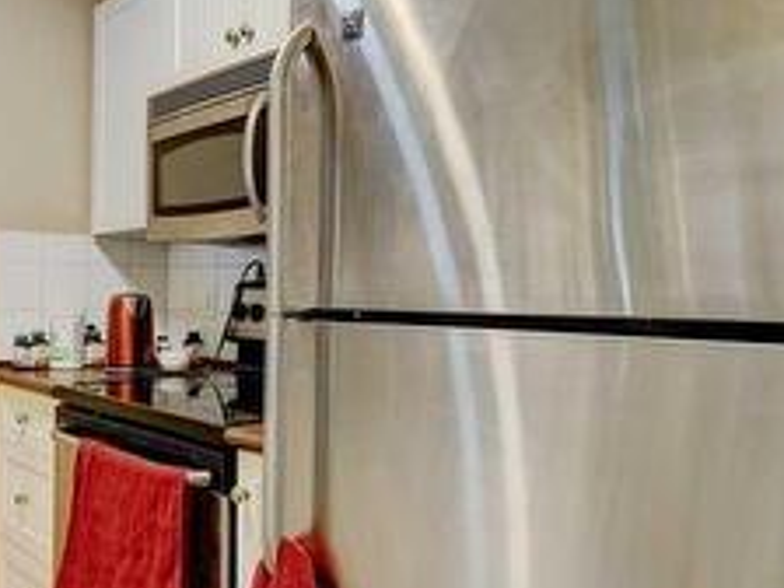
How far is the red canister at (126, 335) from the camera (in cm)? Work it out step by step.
Edges: (130, 291), (129, 369)
True size ≈ 23.6 cm
Size in the image = √((130 - 129)² + (369 - 291)²) = 78 px
Focal length ≈ 780 px
Depth = focal length × true size / size in the image = 780 × 23.6 / 78 = 236.0 cm
